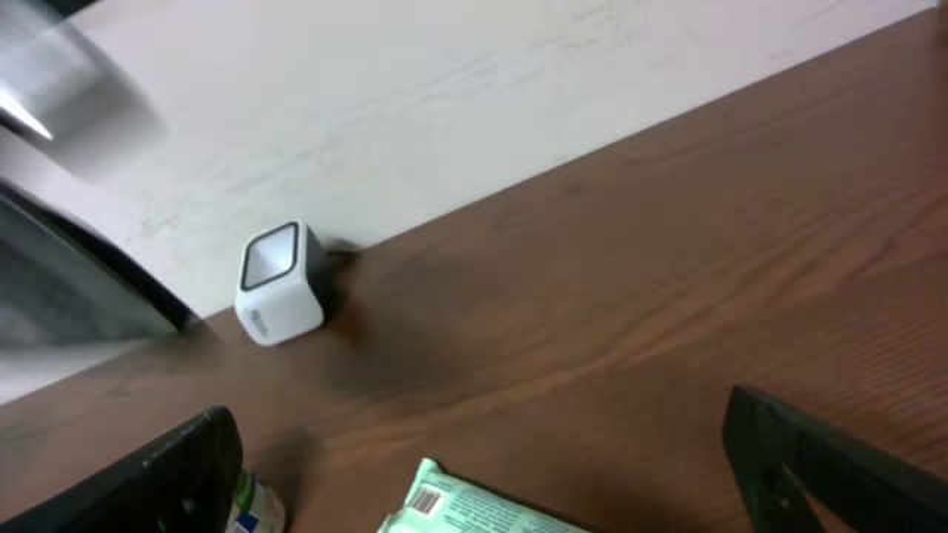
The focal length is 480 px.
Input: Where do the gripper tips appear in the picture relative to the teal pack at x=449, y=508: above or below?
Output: The gripper tips appear above the teal pack at x=449, y=508 in the picture.
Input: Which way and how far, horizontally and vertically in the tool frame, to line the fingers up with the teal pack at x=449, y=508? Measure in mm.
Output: It's 11 millimetres to the left and 148 millimetres down in the gripper's frame.
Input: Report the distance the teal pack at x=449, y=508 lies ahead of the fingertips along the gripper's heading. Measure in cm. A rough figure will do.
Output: Approx. 10 centimetres.
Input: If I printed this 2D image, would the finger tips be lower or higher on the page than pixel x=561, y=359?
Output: The finger tips are lower in the 2D image.
